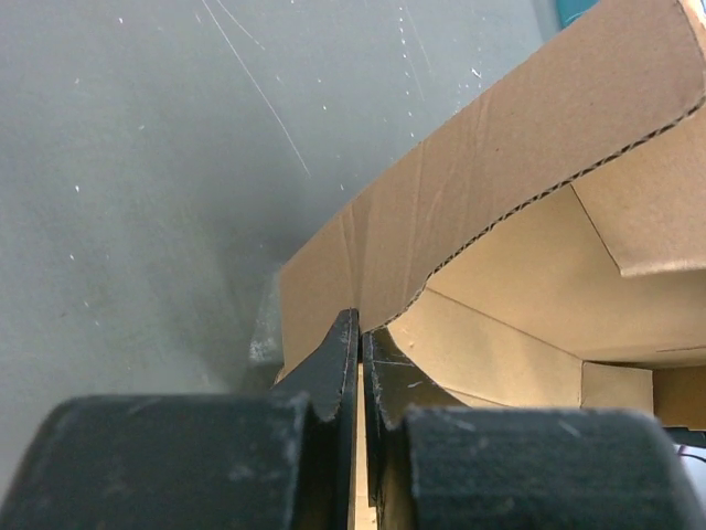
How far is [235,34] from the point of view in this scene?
0.224 meters

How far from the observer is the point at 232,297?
0.671 ft

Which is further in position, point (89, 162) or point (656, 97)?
point (89, 162)

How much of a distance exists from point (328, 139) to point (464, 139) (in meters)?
0.149

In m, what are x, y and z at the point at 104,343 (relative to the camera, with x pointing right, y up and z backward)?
(-0.101, -0.031, -0.170)

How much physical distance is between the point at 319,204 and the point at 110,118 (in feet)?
0.351

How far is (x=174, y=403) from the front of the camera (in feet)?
0.112

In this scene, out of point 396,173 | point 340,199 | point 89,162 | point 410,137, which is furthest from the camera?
point 410,137

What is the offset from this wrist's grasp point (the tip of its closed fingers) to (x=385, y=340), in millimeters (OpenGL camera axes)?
(6, -1, 36)

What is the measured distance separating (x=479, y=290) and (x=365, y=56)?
16.8 cm

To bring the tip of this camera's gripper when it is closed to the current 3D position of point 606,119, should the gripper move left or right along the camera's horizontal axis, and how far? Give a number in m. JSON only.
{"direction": "right", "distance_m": 0.052}

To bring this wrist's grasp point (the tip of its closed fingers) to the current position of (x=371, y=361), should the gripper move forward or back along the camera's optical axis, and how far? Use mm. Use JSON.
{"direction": "back", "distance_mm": 51}

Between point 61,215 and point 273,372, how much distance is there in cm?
11.3

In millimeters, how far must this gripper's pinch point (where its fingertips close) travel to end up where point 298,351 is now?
30

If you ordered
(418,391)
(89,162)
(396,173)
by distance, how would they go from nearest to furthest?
(418,391) → (396,173) → (89,162)

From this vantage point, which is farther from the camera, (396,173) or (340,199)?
(340,199)

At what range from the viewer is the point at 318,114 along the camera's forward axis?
9.86 inches

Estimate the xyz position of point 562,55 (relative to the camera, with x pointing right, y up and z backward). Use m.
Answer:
(0.049, 0.050, -0.102)

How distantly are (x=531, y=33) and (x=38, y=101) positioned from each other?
0.428 m

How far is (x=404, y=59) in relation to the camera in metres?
0.304

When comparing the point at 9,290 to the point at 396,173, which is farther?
the point at 9,290

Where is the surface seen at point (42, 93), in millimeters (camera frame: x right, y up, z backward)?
(-125, 68, -168)

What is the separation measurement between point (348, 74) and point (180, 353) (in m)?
0.192

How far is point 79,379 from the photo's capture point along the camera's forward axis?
16.3 cm

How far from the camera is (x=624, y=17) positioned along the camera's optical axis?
0.311ft

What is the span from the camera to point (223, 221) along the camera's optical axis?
0.207 m

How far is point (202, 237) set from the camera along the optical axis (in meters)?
0.200
